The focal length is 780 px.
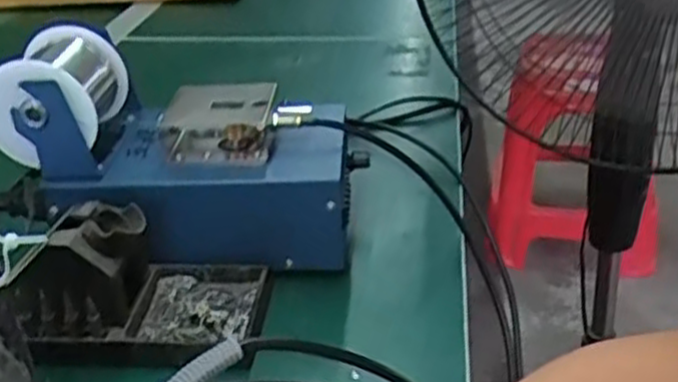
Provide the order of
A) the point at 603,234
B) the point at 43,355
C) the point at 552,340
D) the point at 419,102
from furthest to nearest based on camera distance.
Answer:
the point at 552,340, the point at 603,234, the point at 419,102, the point at 43,355

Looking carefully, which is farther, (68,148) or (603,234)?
(603,234)

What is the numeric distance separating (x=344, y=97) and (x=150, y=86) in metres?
0.264

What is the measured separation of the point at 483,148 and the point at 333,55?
87.7cm

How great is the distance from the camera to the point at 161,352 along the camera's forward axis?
413 millimetres

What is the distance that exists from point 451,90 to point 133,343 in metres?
0.461

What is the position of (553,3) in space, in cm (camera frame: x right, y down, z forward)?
(15.7, -13.7, 57.0)

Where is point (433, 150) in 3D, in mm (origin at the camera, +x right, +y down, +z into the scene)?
(75, -32, 615)

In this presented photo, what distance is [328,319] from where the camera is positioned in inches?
18.55

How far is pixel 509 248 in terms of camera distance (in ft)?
6.425

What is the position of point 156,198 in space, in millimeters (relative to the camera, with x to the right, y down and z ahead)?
(-107, 4, 456)

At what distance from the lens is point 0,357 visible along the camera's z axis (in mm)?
308

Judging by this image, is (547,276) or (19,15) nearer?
(19,15)

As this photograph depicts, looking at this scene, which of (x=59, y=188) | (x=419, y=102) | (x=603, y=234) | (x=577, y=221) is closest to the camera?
(x=59, y=188)

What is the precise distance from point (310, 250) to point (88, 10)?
2.738ft

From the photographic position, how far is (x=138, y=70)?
94.8 cm

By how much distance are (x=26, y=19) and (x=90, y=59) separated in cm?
74.6

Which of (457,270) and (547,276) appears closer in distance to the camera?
(457,270)

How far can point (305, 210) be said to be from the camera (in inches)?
17.99

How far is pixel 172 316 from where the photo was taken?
0.449 meters

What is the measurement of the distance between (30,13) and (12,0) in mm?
40

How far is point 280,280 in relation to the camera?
479 mm

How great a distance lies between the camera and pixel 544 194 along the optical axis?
5.713 feet
